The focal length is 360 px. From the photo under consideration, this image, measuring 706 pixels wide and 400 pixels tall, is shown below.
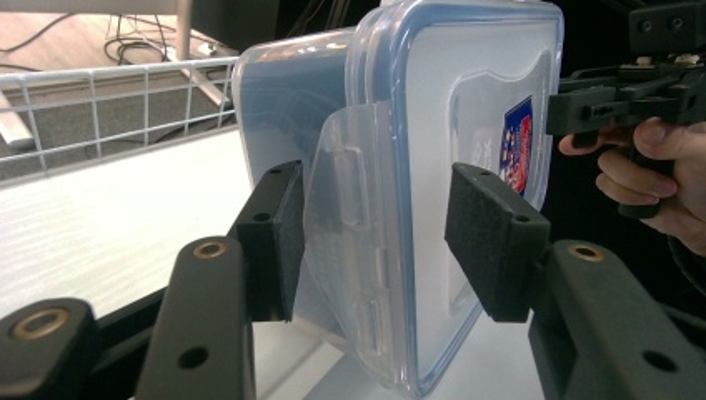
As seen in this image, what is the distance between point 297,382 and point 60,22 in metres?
2.115

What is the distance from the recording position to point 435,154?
5.12 inches

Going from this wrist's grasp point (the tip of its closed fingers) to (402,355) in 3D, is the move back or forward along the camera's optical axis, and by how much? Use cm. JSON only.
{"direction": "forward", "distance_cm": 2.1}

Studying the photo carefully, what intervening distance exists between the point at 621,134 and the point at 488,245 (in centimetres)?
24.0

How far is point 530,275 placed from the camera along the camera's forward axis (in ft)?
0.264

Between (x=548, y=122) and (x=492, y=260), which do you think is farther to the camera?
(x=548, y=122)

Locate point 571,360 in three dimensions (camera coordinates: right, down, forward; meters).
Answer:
(0.040, 0.029, 0.066)

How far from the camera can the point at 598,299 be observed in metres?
0.060

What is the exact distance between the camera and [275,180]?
99 millimetres

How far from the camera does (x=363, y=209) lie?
11.2cm

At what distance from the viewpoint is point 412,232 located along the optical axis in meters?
0.111

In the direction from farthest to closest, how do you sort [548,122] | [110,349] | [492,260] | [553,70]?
[553,70], [548,122], [492,260], [110,349]

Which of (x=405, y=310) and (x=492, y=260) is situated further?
(x=405, y=310)

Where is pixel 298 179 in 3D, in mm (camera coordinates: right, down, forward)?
(-16, -6, 106)

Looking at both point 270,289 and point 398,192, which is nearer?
point 270,289

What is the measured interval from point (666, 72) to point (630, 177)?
6.9 cm

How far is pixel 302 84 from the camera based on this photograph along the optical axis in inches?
4.70

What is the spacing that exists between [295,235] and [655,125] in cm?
23.6

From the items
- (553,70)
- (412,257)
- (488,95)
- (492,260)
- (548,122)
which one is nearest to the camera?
(492,260)

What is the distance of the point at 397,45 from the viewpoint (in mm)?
94

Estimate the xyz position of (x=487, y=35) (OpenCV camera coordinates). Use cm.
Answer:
(5.8, -7.2, 15.7)

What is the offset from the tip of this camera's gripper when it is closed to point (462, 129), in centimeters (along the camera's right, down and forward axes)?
(3.7, -3.2, 4.2)

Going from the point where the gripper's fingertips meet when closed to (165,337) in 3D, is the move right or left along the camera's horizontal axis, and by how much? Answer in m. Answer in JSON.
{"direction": "left", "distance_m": 0.038}

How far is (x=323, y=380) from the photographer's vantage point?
1.158 ft

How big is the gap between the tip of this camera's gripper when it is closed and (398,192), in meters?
0.010
